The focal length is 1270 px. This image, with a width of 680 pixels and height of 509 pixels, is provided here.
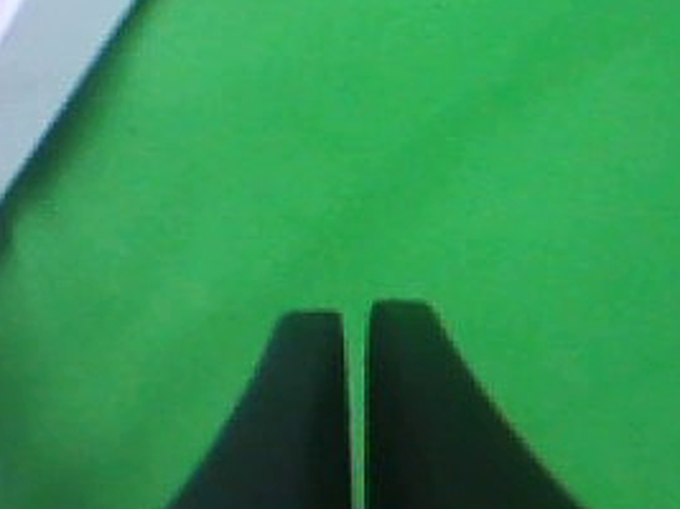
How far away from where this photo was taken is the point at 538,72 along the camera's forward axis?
0.704 feet

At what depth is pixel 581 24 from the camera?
0.207 meters

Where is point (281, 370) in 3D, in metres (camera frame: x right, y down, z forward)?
(-0.005, 0.009, 0.105)

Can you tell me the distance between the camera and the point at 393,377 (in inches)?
4.10

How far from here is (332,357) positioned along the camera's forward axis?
0.109 meters

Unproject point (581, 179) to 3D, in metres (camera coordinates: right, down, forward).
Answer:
(0.040, -0.012, 0.211)

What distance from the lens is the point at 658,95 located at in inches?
7.81

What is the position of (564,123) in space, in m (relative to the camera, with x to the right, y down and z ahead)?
(0.037, -0.022, 0.212)

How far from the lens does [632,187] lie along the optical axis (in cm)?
20.4

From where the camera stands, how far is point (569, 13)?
0.208 m

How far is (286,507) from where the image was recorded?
0.086 meters

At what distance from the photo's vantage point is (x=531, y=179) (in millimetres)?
219
